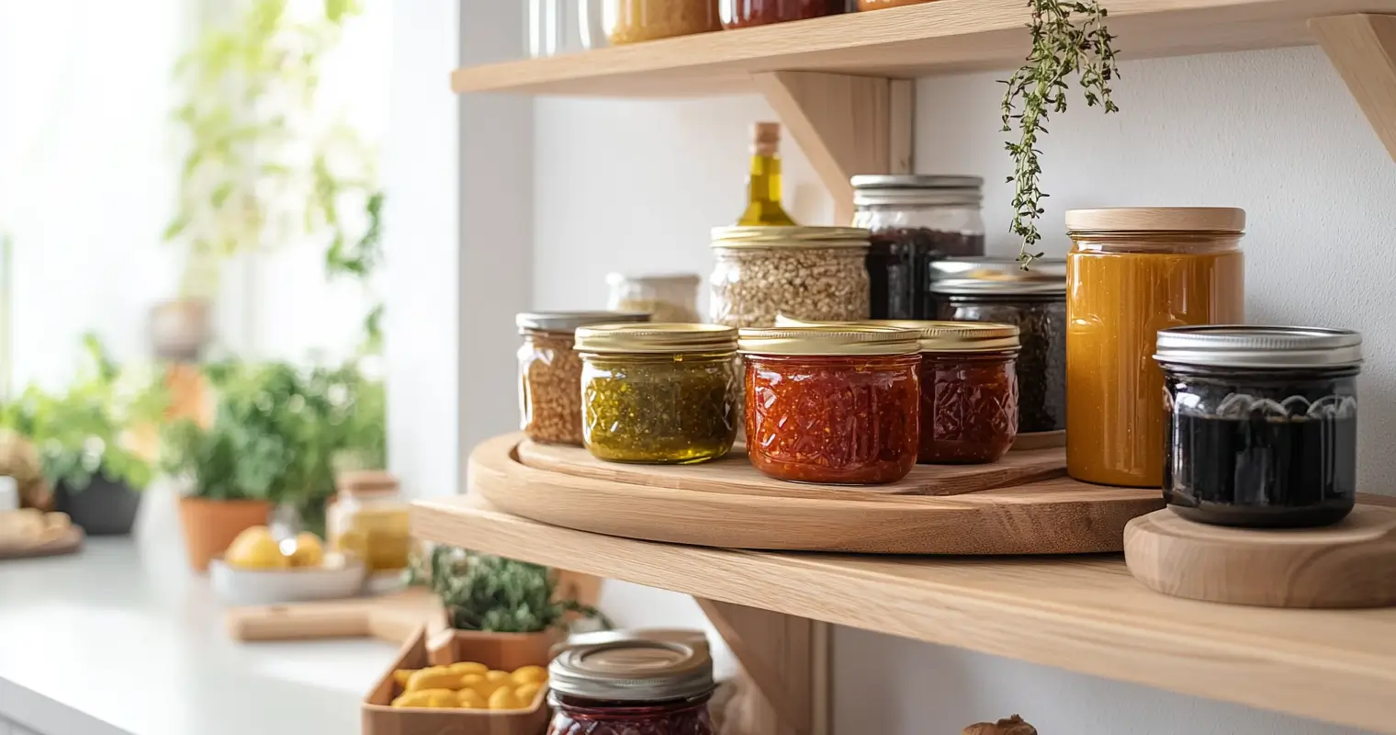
(1) is the silver metal jar lid at (x=1259, y=346) closer than 50 centimetres to the camera
Answer yes or no.
Solution: no
(2) Depth reading at the glass jar at (x=1128, y=322)? Answer in centimeters.
Solution: 97 centimetres
(3) Checking: how far is the jar of red salsa at (x=832, y=402) from my camera right now? Answer in centimeters.
Solution: 97 centimetres
(4) I need to know which is nearer the camera, the surface at (x=856, y=122) or the round wooden lazy susan tray.
Solution: the round wooden lazy susan tray
(5) 40 centimetres — is the jar of dark berry jam at (x=1259, y=424) closer than that to the camera? Answer yes or no.
Solution: no
